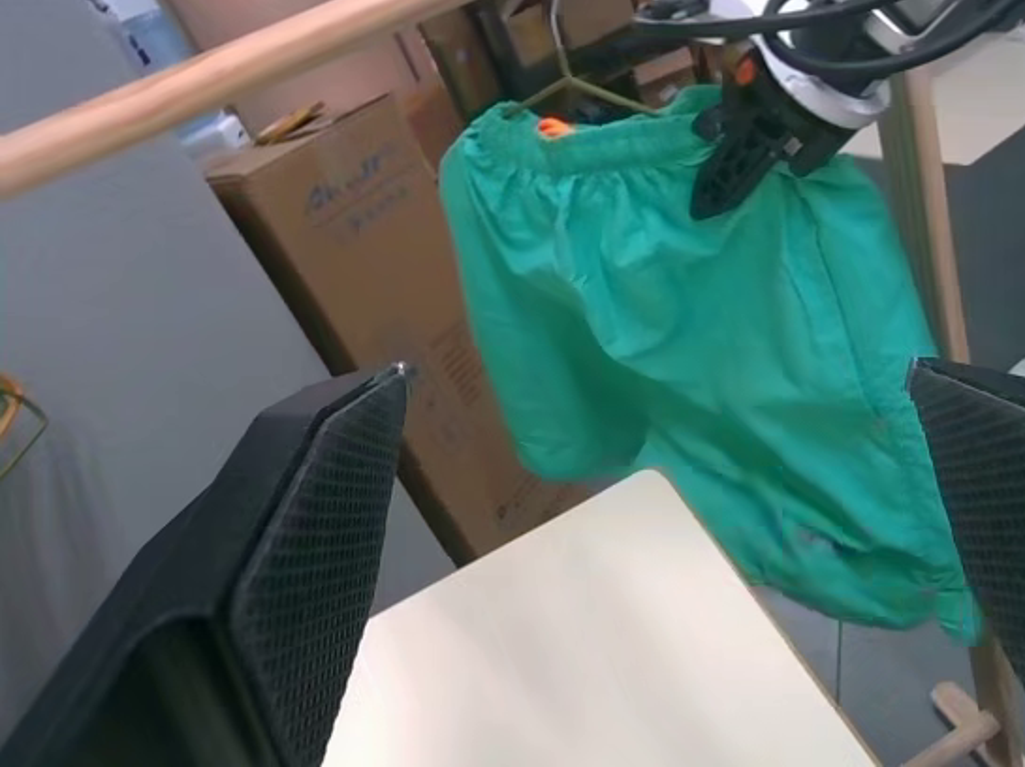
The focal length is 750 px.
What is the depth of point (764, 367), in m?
0.459
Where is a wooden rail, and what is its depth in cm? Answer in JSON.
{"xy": [358, 25], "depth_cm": 35.5}
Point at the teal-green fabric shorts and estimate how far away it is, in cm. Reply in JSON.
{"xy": [726, 305], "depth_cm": 45.6}
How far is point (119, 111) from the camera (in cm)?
32.9
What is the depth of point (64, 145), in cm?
32.3
